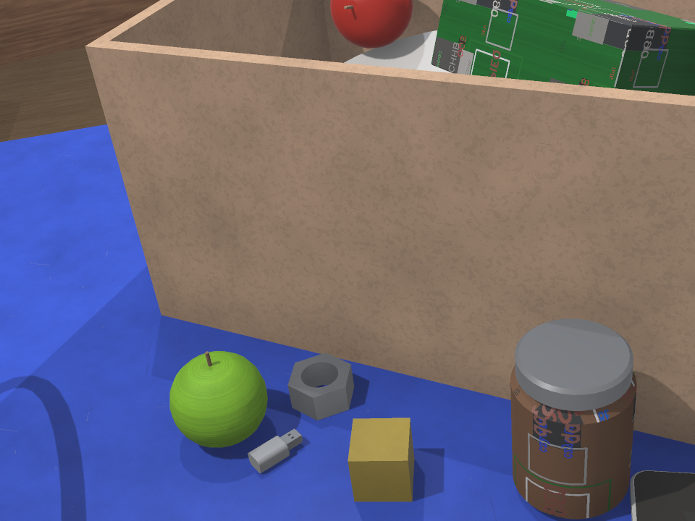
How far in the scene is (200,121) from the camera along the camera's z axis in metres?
0.606

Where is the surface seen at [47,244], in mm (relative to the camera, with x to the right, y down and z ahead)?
(-265, -14, 845)

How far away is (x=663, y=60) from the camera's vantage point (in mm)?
550

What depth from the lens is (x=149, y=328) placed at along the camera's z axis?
726 millimetres

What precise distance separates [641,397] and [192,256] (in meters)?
0.319

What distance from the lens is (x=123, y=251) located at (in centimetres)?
82.1

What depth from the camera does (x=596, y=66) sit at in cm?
54.4

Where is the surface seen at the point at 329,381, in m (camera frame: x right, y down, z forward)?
(-0.012, 0.082, 0.649)

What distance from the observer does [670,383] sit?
0.553 m

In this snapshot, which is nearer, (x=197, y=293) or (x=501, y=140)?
(x=501, y=140)

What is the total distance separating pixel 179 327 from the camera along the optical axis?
28.49 inches

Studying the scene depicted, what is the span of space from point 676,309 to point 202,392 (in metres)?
0.279

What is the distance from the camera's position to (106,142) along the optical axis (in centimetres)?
100.1

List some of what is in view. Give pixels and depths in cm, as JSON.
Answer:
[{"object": "nut", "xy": [317, 376], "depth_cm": 64.7}, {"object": "block", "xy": [381, 459], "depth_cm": 54.3}]

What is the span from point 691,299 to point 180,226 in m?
0.342

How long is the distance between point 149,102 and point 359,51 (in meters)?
0.301

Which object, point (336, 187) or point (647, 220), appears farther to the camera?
point (336, 187)

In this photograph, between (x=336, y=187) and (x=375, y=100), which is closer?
(x=375, y=100)
